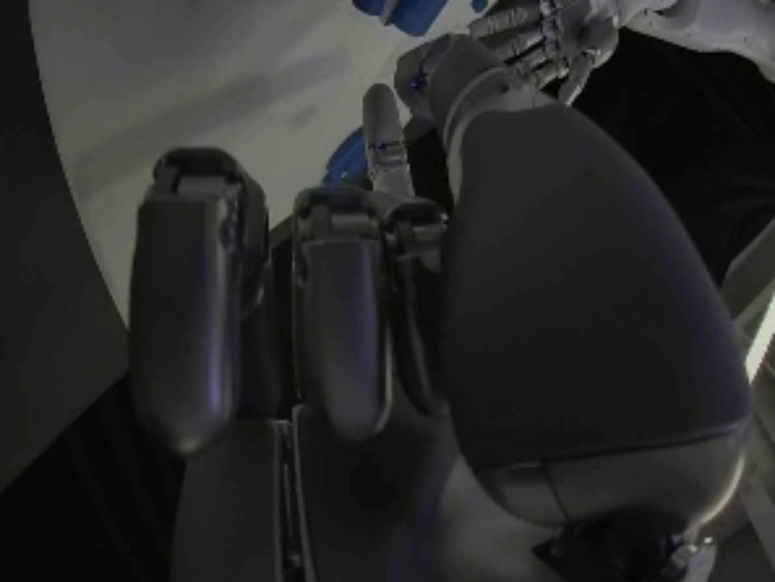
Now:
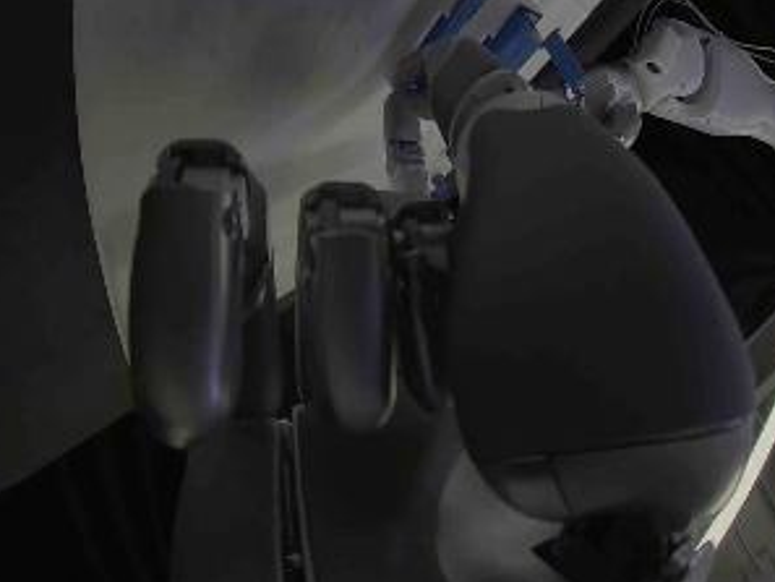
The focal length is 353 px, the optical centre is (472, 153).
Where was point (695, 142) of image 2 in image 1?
[675, 57]
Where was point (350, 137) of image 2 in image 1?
[303, 58]
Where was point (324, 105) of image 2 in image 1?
[272, 22]
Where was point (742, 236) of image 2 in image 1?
[726, 155]
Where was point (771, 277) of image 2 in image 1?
[755, 198]
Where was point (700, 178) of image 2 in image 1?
[684, 97]
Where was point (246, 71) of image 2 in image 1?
out of view
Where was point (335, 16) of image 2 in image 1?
out of view
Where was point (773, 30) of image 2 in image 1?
out of view
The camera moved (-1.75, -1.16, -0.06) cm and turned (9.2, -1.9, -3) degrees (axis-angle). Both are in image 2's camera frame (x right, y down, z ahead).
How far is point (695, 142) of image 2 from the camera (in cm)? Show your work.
Match in image 1: (675, 57)
Lens distortion: too large to triangulate
Depth ~ 116.8 cm
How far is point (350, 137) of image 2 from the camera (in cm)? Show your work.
Match in image 1: (303, 58)
Lens distortion: too large to triangulate
Depth ~ 19.4 cm
